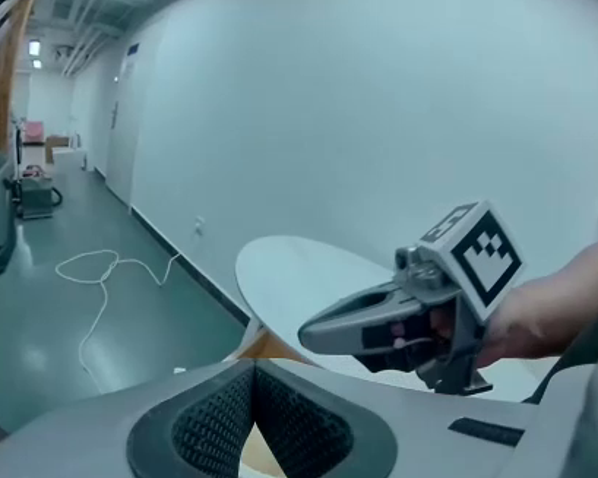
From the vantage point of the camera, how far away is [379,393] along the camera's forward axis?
0.07m

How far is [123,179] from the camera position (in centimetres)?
196.5

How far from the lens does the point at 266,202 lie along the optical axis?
109.1cm

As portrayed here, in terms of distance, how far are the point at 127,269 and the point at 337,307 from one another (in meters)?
1.58

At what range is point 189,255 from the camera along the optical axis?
1.47m

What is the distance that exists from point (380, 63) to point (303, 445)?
1.08 m

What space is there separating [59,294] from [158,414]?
4.962ft

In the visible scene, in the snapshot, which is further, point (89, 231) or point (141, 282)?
point (89, 231)

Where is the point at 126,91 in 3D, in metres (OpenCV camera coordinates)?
(-1.859, -1.764, 1.787)

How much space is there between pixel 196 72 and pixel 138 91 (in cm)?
107.0

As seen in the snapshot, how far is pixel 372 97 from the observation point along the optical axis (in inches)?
31.47

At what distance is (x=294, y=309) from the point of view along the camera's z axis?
15.80 inches

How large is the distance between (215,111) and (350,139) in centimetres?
84.9

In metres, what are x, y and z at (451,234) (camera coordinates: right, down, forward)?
(0.113, -0.004, 0.156)

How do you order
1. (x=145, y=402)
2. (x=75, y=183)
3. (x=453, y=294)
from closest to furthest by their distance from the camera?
(x=145, y=402) → (x=453, y=294) → (x=75, y=183)

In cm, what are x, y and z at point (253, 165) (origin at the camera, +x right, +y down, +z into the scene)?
(-22.4, -38.1, 110.1)

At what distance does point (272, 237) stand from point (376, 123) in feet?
1.96

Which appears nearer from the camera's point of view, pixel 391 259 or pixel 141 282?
pixel 391 259

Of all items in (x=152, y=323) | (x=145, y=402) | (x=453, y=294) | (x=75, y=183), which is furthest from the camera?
(x=75, y=183)

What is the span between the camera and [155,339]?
897mm

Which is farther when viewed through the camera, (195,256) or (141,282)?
(195,256)

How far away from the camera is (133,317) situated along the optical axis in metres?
0.94

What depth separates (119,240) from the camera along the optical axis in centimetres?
146.1
